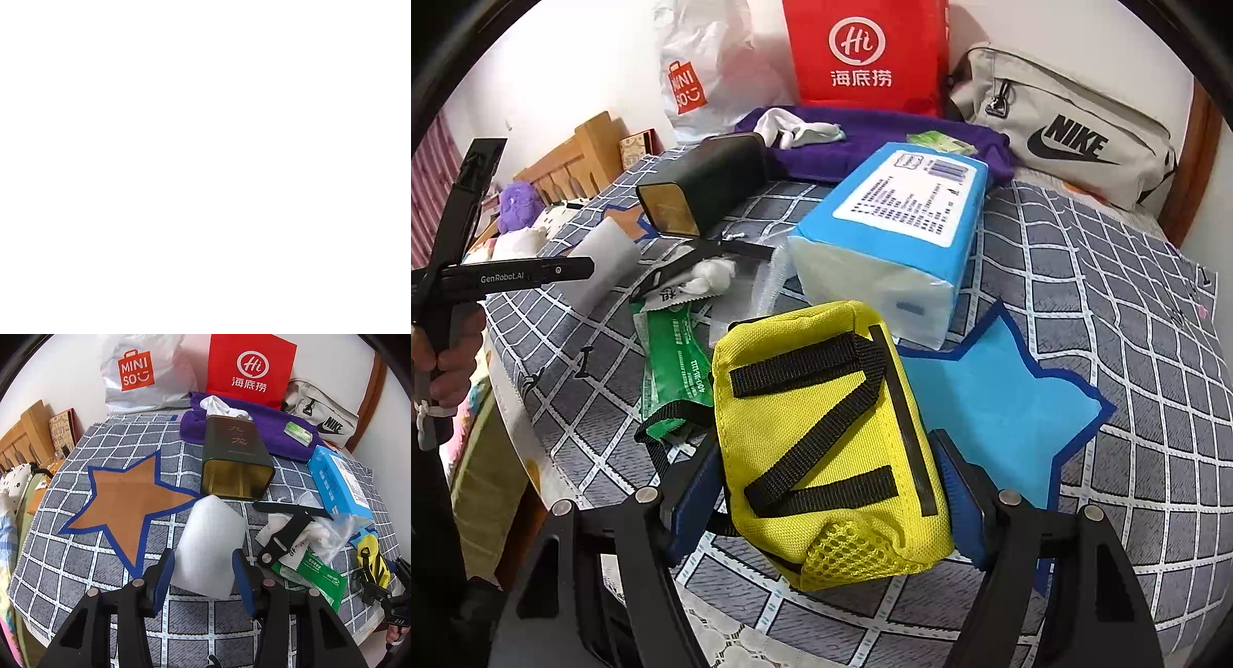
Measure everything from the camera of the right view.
[INFO] depth to the yellow pouch at x=822, y=437: 9.9 cm
[INFO] measured depth of the spot at x=657, y=191: 23.1 cm
[INFO] the spot at x=1078, y=500 camera distance: 10.7 cm
[INFO] depth of the spot at x=915, y=246: 14.0 cm
[INFO] Euclidean distance the spot at x=969, y=323 to the spot at x=648, y=246: 29.6 cm
[INFO] the yellow pouch at x=822, y=437 → the spot at x=915, y=246 length: 9.7 cm
[INFO] the spot at x=767, y=410 to the spot at x=777, y=552 straight line: 4.8 cm
[INFO] sensor-to-spot at x=648, y=246 distance: 27.0 cm
